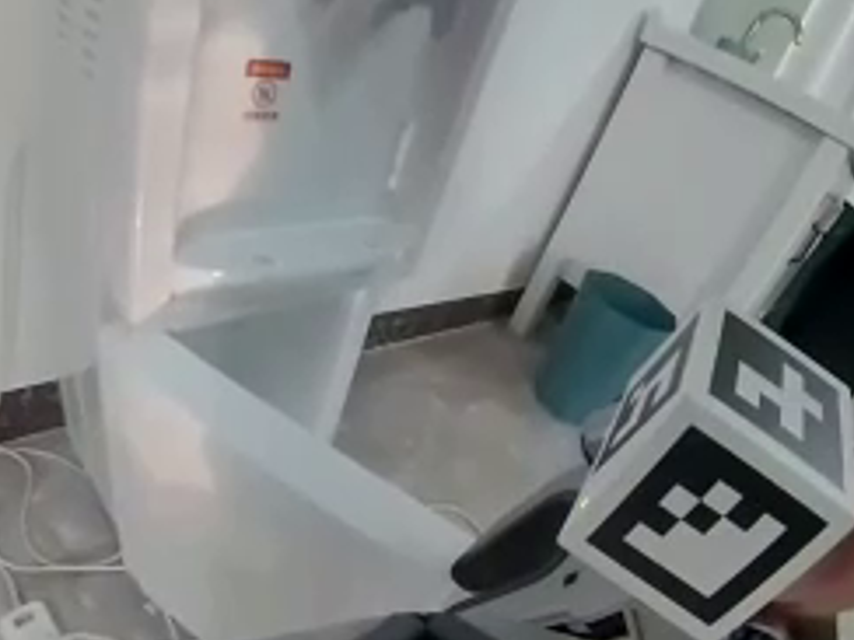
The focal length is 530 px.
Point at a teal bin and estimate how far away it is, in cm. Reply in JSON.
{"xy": [614, 323], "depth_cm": 99.0}
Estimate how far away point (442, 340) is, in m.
1.255
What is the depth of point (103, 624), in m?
0.532
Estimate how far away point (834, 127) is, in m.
0.763
